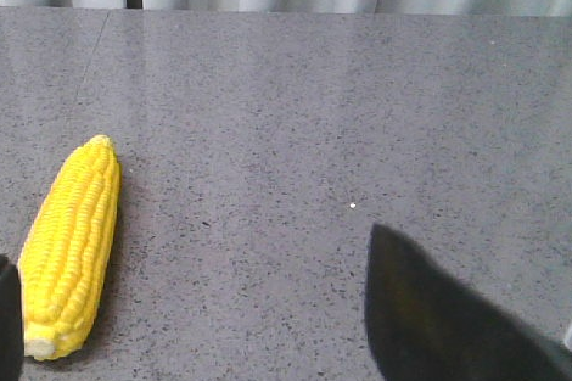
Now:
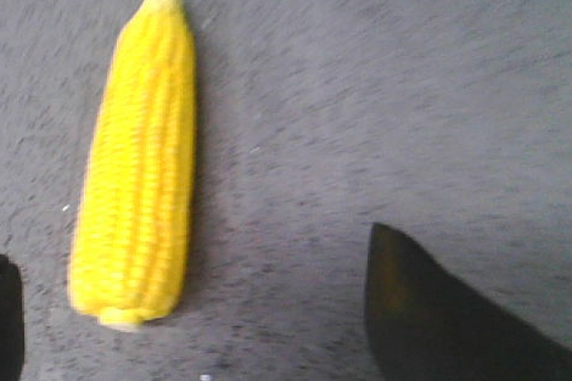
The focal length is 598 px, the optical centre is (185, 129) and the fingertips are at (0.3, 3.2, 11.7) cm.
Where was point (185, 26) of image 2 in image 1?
[115, 159]
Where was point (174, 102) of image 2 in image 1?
[102, 194]
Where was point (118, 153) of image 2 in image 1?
[54, 219]
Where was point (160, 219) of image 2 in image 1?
[82, 261]
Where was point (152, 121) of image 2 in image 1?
[84, 200]
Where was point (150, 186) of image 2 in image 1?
[77, 238]
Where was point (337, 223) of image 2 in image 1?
[222, 295]
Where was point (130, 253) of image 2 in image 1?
[56, 277]
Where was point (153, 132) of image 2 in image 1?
[84, 206]
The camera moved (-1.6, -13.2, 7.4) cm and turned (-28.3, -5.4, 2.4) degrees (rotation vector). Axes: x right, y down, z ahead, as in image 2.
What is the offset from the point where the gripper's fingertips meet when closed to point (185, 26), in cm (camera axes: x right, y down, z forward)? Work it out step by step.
Match in image 1: (115, 159)
Lens distortion: small
Corrected for the turn = (115, 159) rotated by (28.3, 5.4, -2.4) degrees = (163, -152)
Shift in y = -152 - 26 = -178 px
Pixels from centre = -152 - 129 = -281 px
Depth = (focal length * move down - pixels from centre * move ahead) / shift = (598 * (-13.2) - (-281) * 7.4) / (-178) = (-7893.6 - (-2079.4)) / (-178) = -5814.2 / (-178) = 32.7 cm
Right of the camera = (x - centre x) * depth / focal length = (185 - 185) * 32.7 / 598 = 0.0 cm
Down from the camera = (y - centre y) * depth / focal length = (26 - 129) * 32.7 / 598 = -5.6 cm
From the fingertips = (right, down, depth) - fingertips = (0.0, -5.6, 32.7) - (0.3, 3.2, 11.7) = (-0.3, -8.8, 21.0) cm
If I closed now, would that point be between the fingertips? no
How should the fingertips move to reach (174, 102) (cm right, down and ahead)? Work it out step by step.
Match in image 1: (102, 194)
Lens distortion: small
Corrected for the turn = (102, 194) rotated by (28.3, 5.4, -2.4) degrees = (153, -111)
Shift in y = -111 - 102 = -213 px
Pixels from centre = -111 - 129 = -240 px
Depth = (focal length * move down - pixels from centre * move ahead) / shift = (598 * (-13.2) - (-240) * 7.4) / (-213) = (-7893.6 - (-1776)) / (-213) = -6117.6 / (-213) = 28.7 cm
Right of the camera = (x - centre x) * depth / focal length = (174 - 185) * 28.7 / 598 = -0.5 cm
Down from the camera = (y - centre y) * depth / focal length = (102 - 129) * 28.7 / 598 = -1.3 cm
From the fingertips = (right, down, depth) - fingertips = (-0.5, -1.3, 28.7) - (0.3, 3.2, 11.7) = (-0.8, -4.5, 17.0) cm
If I closed now, would that point be between the fingertips? no
